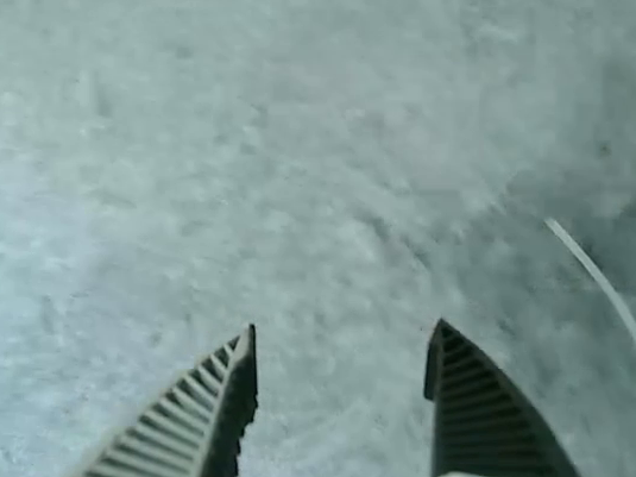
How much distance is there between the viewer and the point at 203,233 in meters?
0.274

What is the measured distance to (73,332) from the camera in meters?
0.288

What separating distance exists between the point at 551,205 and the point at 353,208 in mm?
84

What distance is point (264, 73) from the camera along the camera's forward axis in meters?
0.277

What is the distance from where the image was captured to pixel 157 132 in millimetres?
292

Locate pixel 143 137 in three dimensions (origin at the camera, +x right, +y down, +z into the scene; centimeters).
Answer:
(-9.6, -5.5, 29.4)

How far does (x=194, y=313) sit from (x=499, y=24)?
0.647ft

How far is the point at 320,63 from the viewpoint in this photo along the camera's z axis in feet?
0.882

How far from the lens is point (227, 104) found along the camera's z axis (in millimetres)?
281

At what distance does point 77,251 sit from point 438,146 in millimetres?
200

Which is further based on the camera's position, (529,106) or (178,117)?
(178,117)

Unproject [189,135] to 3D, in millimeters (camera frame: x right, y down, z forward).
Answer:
(-68, -55, 285)

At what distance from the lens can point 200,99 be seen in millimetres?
286

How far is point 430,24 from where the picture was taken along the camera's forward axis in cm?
25.5

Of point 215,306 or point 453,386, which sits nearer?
point 453,386

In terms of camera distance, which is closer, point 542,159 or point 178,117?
point 542,159

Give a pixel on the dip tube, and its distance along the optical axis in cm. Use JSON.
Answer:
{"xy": [623, 312], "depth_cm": 21.4}
